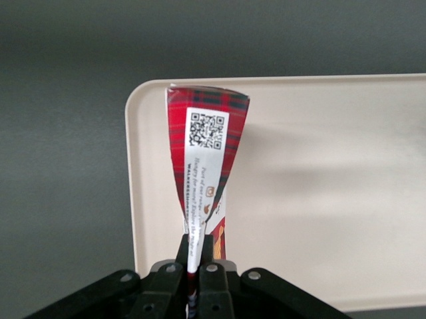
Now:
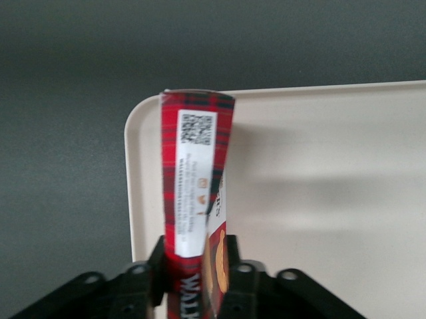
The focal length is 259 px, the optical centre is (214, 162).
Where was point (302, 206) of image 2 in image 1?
[273, 176]
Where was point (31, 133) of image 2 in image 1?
[41, 110]
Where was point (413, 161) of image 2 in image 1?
[364, 141]
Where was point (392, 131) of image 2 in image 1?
[348, 115]
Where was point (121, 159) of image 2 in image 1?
[122, 134]
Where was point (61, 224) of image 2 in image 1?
[70, 190]
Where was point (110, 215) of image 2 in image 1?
[113, 182]
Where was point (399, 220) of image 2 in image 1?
[350, 188]
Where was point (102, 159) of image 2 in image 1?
[105, 134]
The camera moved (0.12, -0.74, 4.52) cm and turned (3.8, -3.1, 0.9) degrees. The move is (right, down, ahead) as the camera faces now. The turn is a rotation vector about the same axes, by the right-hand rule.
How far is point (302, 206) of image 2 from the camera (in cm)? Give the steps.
Match in image 1: (273, 176)
Lens distortion: small
Without the rotation = (273, 176) rotated by (-3.8, 3.1, -0.9) degrees = (289, 193)
Disparity in x = 289 - 302 = -13 px
Pixels from centre = 289 - 214 = 75 px
Depth = (focal length * move right - pixels from centre * move ahead) / disparity = (259 * 0.12 - 75 * 4.52) / (-13) = (31.08 - 339) / (-13) = -307.92 / (-13) = 23.7 cm
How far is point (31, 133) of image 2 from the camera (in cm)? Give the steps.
Match in image 1: (41, 110)
Lens distortion: small
Without the rotation = (41, 110) rotated by (-3.8, 3.1, -0.9) degrees = (62, 132)
Disparity in x = 62 - 31 = 31 px
Pixels from centre = 62 - 214 = -152 px
Depth = (focal length * move right - pixels from centre * move ahead) / disparity = (259 * 0.12 - (-152) * 4.52) / 31 = (31.08 - (-687.04)) / 31 = 718.12 / 31 = 23.2 cm
